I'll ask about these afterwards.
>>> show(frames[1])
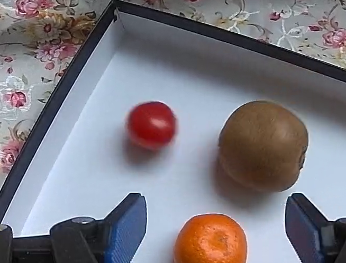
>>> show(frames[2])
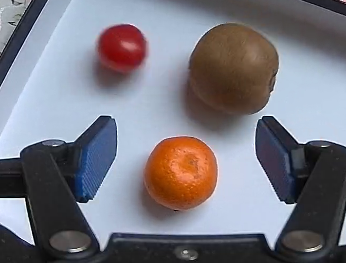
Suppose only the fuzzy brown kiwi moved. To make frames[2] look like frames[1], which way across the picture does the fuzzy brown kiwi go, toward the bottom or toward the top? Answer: Toward the bottom.
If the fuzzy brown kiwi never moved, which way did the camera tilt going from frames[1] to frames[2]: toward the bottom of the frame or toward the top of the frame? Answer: Toward the bottom of the frame.
